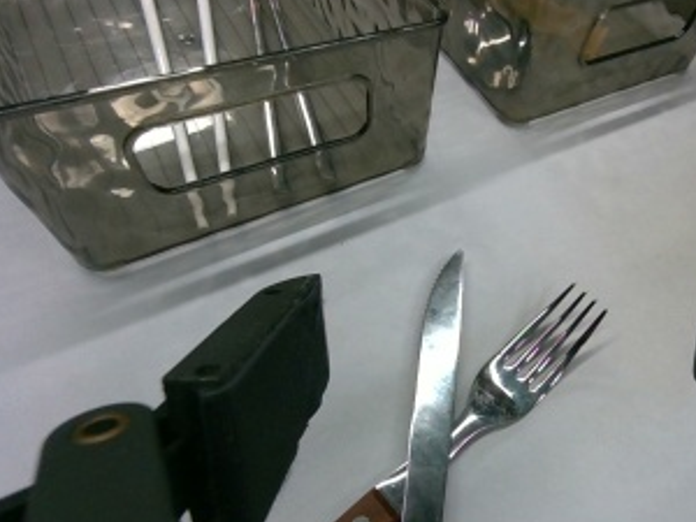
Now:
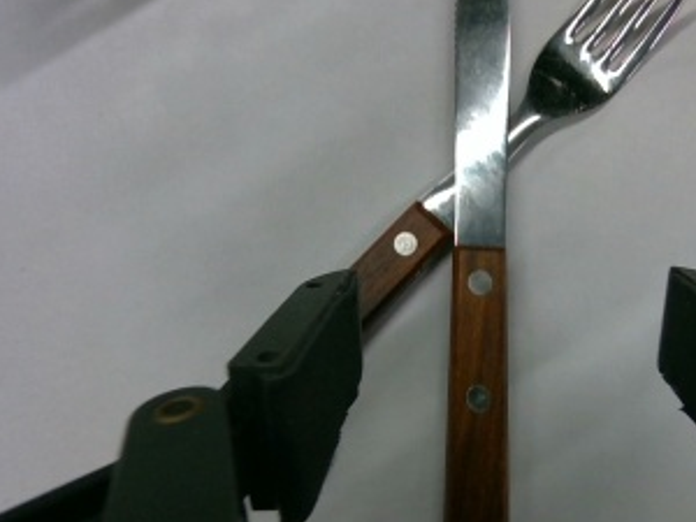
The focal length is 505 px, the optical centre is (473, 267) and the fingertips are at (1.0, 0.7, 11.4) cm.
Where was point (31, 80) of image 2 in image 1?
[70, 352]
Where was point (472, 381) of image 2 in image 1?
out of view
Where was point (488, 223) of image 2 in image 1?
[430, 511]
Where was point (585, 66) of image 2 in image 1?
[512, 385]
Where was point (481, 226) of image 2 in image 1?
[424, 513]
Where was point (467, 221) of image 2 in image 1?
[413, 508]
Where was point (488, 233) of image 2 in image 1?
[429, 520]
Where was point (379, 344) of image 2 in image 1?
out of view
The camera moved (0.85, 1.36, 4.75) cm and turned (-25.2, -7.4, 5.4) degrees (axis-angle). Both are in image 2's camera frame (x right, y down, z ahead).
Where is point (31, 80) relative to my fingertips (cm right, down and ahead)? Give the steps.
Same point in image 1: (70, 352)
Lens distortion: small
Corrected for the turn = (70, 352) rotated by (25.2, 7.4, -5.4) degrees = (163, 161)
Shift in x = 163 - 31 = 132 px
Pixels from centre = 163 - 473 = -310 px
Depth = (focal length × move right - pixels from centre × move ahead) / shift = (505 × 0.85 - (-310) × 4.75) / 132 = (429.25 - (-1472.5)) / 132 = 1901.75 / 132 = 14.4 cm
Right of the camera = (x - centre x) × depth / focal length = (31 - 473) × 14.4 / 505 = -12.6 cm
Down from the camera = (y - centre y) × depth / focal length = (80 - 267) × 14.4 / 505 = -5.3 cm
Offset = (right, down, depth) - fingertips = (-12.6, -5.3, 14.4) - (1.0, 0.7, 11.4) = (-13.6, -6.0, 3.0) cm
Is that point where the fingertips would close? no
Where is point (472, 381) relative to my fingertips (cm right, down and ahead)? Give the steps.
Same point in image 1: out of view, so can't triangulate
Estimated depth ≈ 12.3 cm
Right of the camera = (x - centre x) × depth / focal length = (472 - 473) × 12.3 / 505 = 0.0 cm
Down from the camera = (y - centre y) × depth / focal length = (381 - 267) × 12.3 / 505 = 2.8 cm
Offset = (right, down, depth) - fingertips = (0.0, 2.8, 12.3) - (1.0, 0.7, 11.4) = (-1.0, 2.1, 0.9) cm
Is that point where the fingertips would close? no
